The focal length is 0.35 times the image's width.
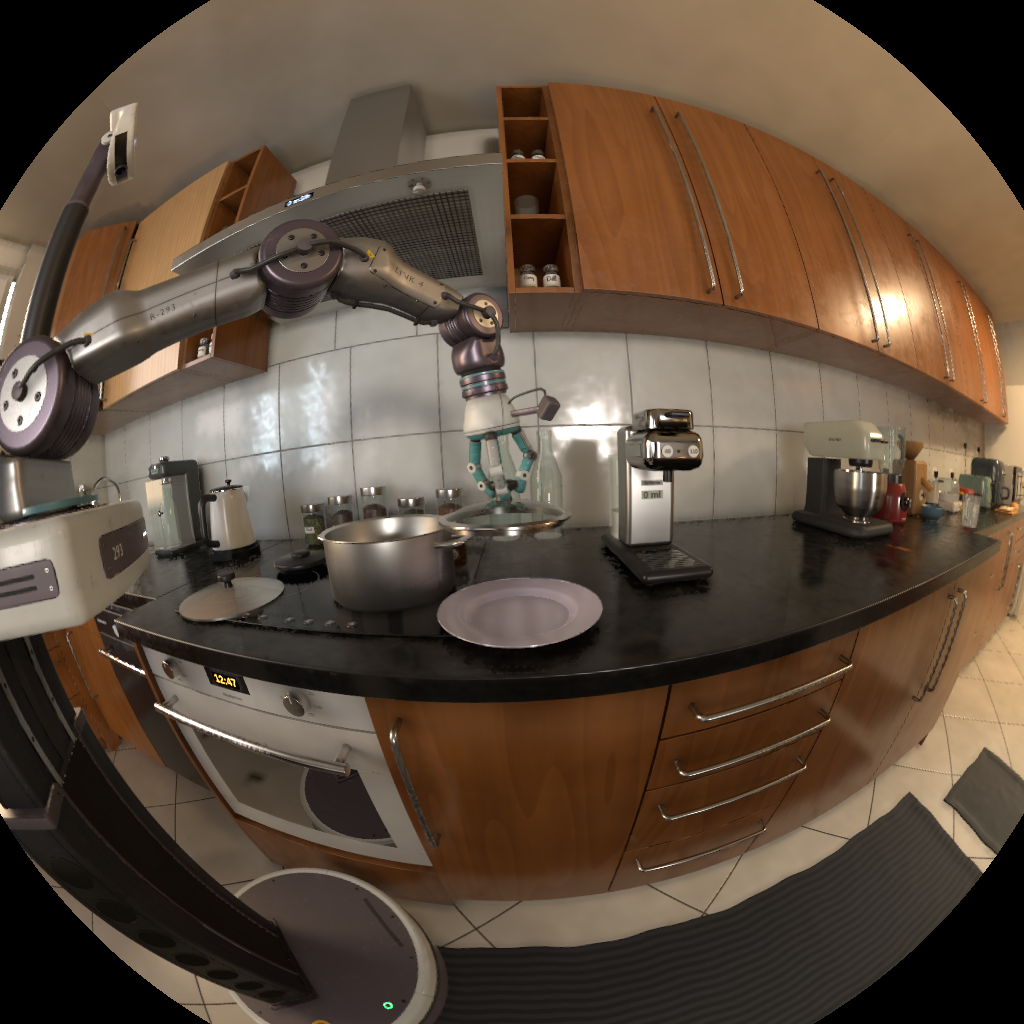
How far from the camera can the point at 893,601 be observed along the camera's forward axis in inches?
14.18

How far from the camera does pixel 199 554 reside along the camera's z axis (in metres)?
0.910

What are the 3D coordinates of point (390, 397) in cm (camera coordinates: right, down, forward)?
(-38.2, -36.0, 104.4)

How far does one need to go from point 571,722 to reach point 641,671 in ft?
0.386

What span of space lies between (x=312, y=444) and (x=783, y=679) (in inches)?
53.88

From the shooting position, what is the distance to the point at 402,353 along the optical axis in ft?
3.350

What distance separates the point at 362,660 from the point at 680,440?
599 millimetres

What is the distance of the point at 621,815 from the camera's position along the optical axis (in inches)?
17.34

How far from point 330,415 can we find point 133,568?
0.962 m

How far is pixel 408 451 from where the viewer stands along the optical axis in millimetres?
1071

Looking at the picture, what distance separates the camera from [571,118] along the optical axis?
0.592 m

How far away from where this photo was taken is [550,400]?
38.9 cm

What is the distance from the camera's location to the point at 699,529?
986 millimetres

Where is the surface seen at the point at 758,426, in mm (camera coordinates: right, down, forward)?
(883, -306, 1048)

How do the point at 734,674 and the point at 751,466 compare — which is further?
the point at 751,466

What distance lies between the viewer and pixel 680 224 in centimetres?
65.9

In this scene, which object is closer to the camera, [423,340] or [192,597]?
[192,597]

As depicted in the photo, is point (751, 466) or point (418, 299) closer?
point (418, 299)

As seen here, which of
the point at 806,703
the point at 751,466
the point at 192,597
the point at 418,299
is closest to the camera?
the point at 418,299

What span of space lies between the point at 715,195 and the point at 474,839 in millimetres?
1608

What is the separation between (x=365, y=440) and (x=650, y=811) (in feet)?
3.975

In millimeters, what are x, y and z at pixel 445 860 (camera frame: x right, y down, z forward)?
(-135, 705, 471)

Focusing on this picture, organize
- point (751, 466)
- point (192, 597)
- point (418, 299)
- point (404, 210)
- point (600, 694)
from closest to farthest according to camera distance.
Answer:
point (418, 299) < point (600, 694) < point (192, 597) < point (404, 210) < point (751, 466)
